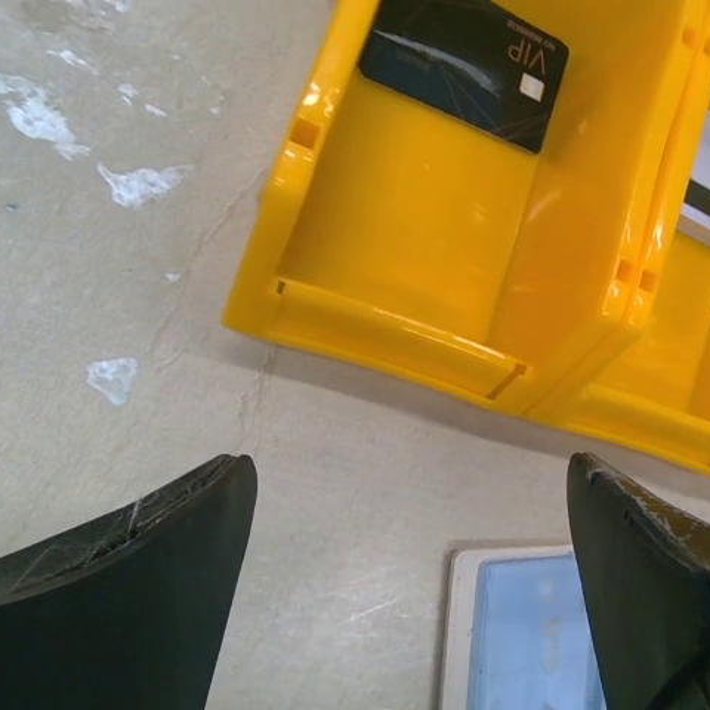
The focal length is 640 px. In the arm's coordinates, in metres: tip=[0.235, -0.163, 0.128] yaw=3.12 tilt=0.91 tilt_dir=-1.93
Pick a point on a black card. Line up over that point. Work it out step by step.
Black card: at (456, 52)
Spot straight below the gripper: (307, 426)
Offset right in the picture ≈ 0.057 m
Offset up in the picture ≈ 0.155 m
Picture right, in the arm's axes = (cos(yaw), sin(yaw)) = (cos(3.12), sin(3.12)) = (-1.000, 0.022)
Picture up, in the arm's axes = (-sin(yaw), cos(yaw)) = (-0.022, -1.000)
Move = offset right × picture right + offset up × picture up = 0.057 × (-1.000, 0.022) + 0.155 × (-0.022, -1.000) = (-0.060, -0.154) m
New position = tip + move = (0.235, -0.163) + (-0.060, -0.154) = (0.175, -0.317) m
Length of the move = √((-0.060)² + (-0.154)²) = 0.165 m
Lined up before the move (within 0.02 m)? 0.165 ≥ 0.02, so no
